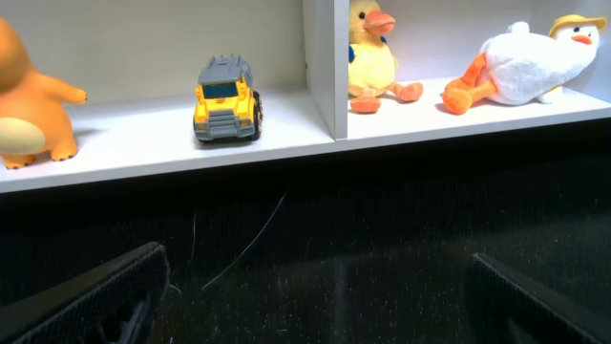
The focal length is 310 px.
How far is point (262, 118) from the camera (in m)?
0.36
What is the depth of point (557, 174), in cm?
38.0
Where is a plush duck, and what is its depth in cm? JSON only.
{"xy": [527, 62], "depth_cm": 31.0}
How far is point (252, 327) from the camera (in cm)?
24.3
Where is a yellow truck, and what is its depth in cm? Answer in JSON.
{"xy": [227, 118], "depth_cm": 29.1}
